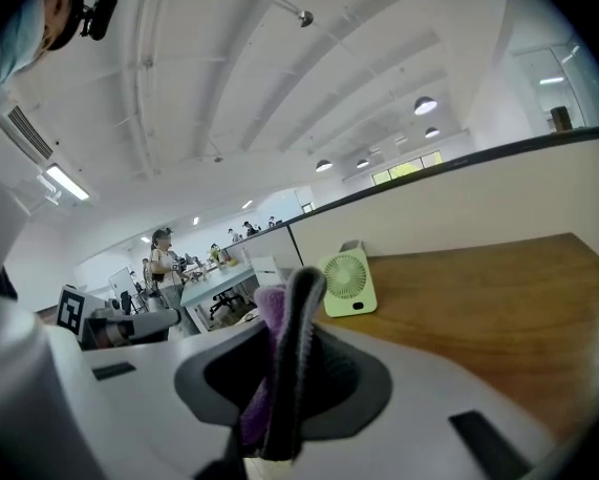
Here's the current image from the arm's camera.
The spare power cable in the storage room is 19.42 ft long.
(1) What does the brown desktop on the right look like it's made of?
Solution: It looks like wood, or a wood-grain laminate.
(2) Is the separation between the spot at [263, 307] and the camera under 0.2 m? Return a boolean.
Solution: true
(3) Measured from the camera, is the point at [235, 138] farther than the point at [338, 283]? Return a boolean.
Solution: true
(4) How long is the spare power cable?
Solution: The spare power cable is 19.42 ft long.
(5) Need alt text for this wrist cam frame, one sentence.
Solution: A gripper holds folded purple and grey fabric in front of a desk in a bright open office.
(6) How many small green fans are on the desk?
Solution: Just one
